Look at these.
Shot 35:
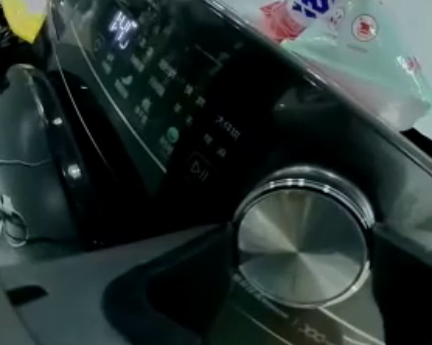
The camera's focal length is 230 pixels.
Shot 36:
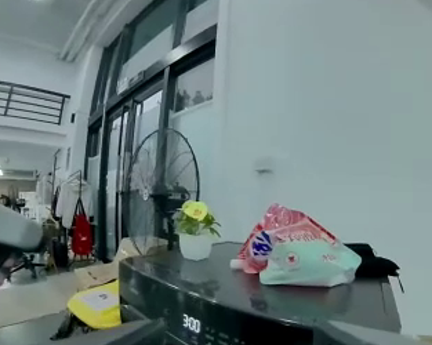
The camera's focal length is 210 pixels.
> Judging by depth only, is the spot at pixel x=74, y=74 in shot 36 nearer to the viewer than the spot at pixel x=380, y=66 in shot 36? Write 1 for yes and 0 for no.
0
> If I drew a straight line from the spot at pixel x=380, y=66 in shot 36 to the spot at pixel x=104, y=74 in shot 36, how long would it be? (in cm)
about 471.8 cm
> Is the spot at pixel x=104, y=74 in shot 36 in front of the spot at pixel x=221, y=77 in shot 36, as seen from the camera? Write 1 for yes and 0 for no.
0
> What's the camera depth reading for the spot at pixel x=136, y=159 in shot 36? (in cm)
about 254.3 cm
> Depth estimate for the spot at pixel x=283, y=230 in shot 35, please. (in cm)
about 9.7 cm
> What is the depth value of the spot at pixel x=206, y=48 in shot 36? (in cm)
about 207.3 cm
